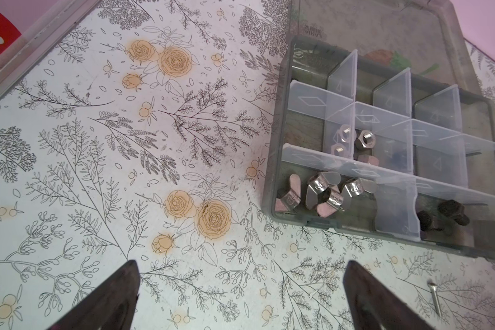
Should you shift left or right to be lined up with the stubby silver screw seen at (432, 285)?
right
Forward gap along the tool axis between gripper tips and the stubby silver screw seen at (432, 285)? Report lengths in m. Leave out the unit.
0.097
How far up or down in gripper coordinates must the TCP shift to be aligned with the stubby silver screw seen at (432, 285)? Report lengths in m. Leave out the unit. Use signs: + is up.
-0.167
